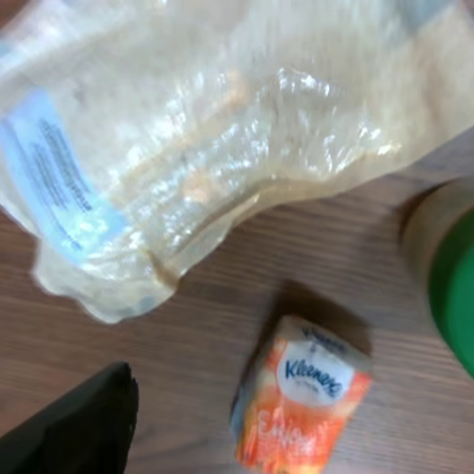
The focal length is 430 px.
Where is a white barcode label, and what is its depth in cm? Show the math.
Pixel: (78, 219)
Endpoints: (12, 112), (97, 249)
Span in the image = sqrt((97 - 12)^2 + (249 - 112)^2) = 161 px
True span ≈ 7.4 cm
Distance = focal length * true span / span in the image = 430 * 7.4 / 161 = 19.8 cm
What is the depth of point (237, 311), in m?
0.224
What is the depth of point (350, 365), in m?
0.190
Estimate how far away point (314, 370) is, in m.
0.186
